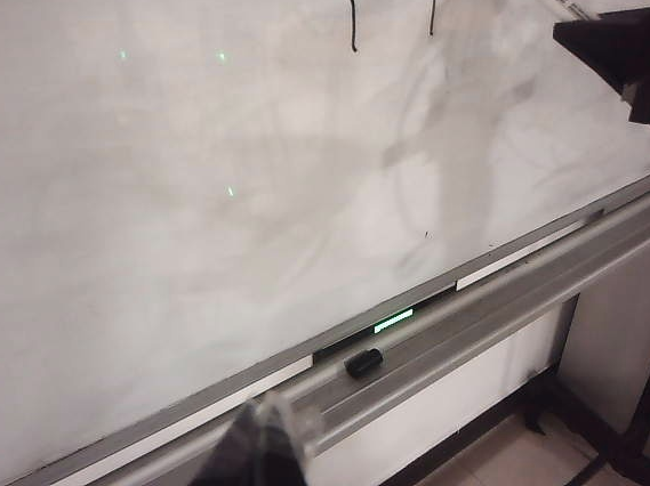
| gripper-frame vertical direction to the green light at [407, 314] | Down. |
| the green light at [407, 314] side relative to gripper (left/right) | Right. |
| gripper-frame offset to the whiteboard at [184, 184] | 6.8 cm to the left, then 5.9 cm down, then 22.1 cm forward. |
